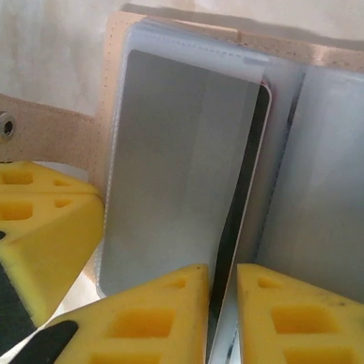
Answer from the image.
If you compare the grey card at (174,166) and the holder at (113,54), the one nearest the gripper jaws is the grey card.
